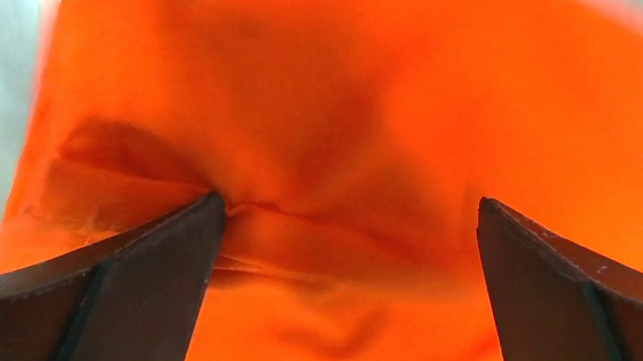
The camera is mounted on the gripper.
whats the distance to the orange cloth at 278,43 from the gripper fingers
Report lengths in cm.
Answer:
5.6 cm.
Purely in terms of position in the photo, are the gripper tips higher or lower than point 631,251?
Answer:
Higher.
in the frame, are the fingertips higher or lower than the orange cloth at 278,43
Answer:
Lower.
